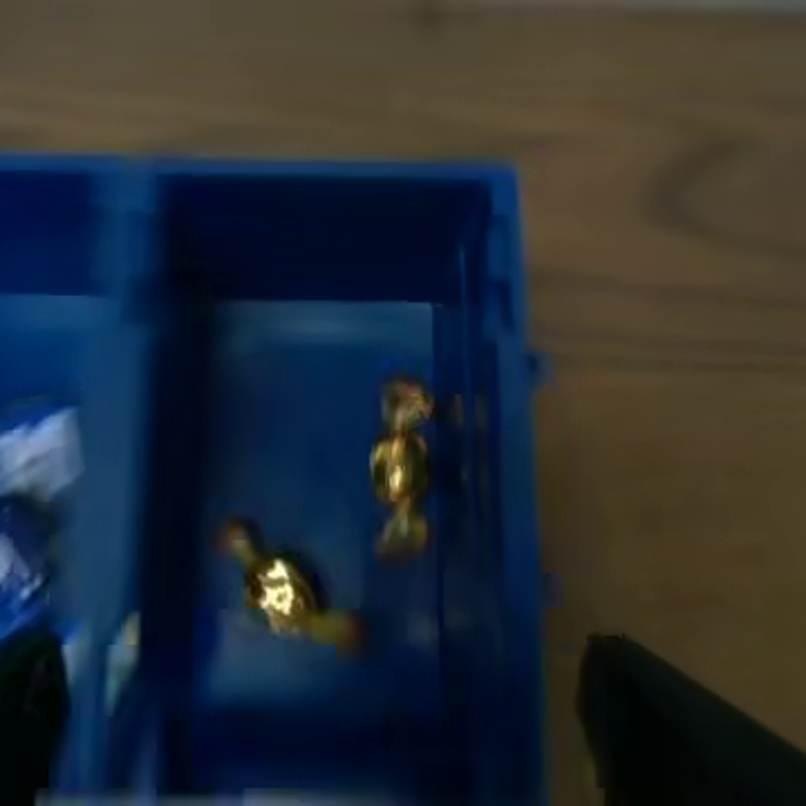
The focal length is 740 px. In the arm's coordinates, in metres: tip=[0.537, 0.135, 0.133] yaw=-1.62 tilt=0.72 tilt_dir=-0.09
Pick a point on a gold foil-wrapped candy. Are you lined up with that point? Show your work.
Gold foil-wrapped candy: at (278, 585)
Where the gripper would land, going straight down: (318, 603)
Error right in the picture ≈ -0.013 m
Error up in the picture ≈ 0.005 m
Picture right, in the arm's axes = (cos(yaw), sin(yaw)) = (cos(-1.62), sin(-1.62)) = (-0.049, -0.999)
Picture up, in the arm's axes = (-sin(yaw), cos(yaw)) = (0.999, -0.049)
Move = error right × picture right + error up × picture up = -0.013 × (-0.049, -0.999) + 0.005 × (0.999, -0.049) = (0.006, 0.013) m
Target = tip + move = (0.537, 0.135) + (0.006, 0.013) = (0.543, 0.148) m
Distance to move = √(0.006² + 0.013²) = 0.014 m
Lined up (within 0.02 m)? 0.014 < 0.02, so yes
